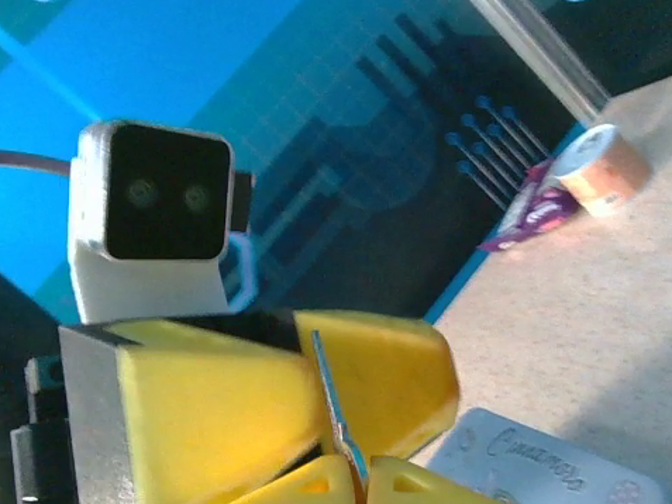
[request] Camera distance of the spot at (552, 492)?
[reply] ~272 millimeters
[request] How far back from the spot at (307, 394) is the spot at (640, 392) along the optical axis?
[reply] ~273 millimeters
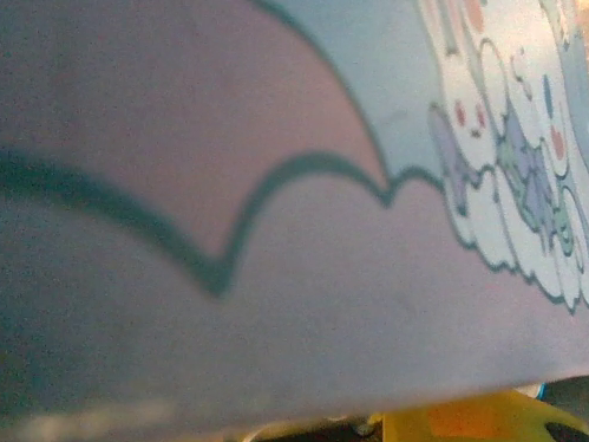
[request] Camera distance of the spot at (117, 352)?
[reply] ~34 millimeters
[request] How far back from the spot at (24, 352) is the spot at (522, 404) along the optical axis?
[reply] ~34 millimeters
